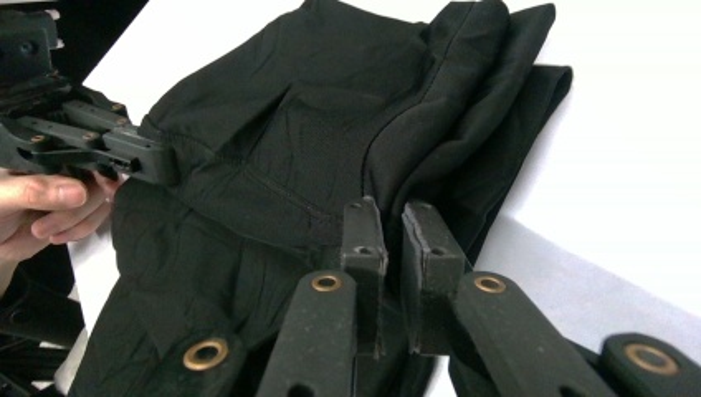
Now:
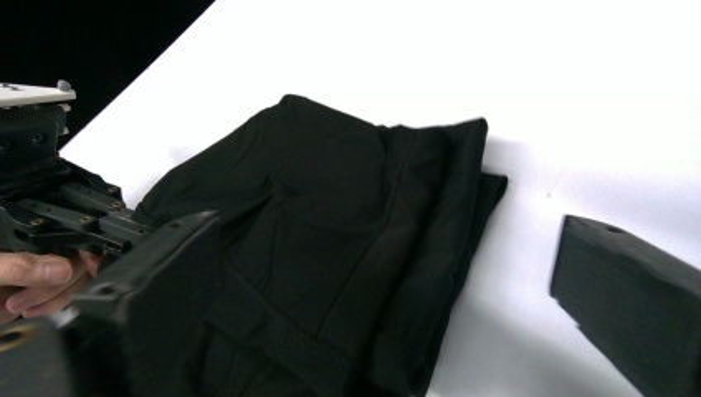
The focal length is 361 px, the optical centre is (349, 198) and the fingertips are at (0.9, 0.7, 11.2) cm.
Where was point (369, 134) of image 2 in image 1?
[407, 33]
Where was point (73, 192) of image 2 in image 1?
[76, 110]
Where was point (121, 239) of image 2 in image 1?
[128, 155]
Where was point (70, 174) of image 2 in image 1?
[71, 91]
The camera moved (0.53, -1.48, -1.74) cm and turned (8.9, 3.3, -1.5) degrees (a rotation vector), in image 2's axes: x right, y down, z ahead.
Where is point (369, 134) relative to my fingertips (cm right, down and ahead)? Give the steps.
In image 1: (407, 33)
Lens distortion: small
Corrected for the turn = (407, 33) rotated by (-8.9, -3.3, 1.5) degrees = (387, 99)
Parallax in y = 99 − 134 = -35 px
Pixels from centre = 99 − 198 = -99 px
Depth = (focal length × move down − pixels from centre × move ahead) ÷ parallax = (361 × (-1.48) − (-99) × (-1.74)) ÷ (-35) = (-534.28 − 172.26) ÷ (-35) = -706.54 ÷ (-35) = 20.2 cm
Right of the camera = (x − centre x) × depth ÷ focal length = (369 − 349) × 20.2 ÷ 361 = 1.1 cm
Down from the camera = (y − centre y) × depth ÷ focal length = (134 − 198) × 20.2 ÷ 361 = -3.6 cm
From the fingertips = (right, down, depth) − fingertips = (1.1, -3.6, 20.2) − (0.9, 0.7, 11.2) = (0.2, -4.3, 9.0) cm
Between the fingers? no
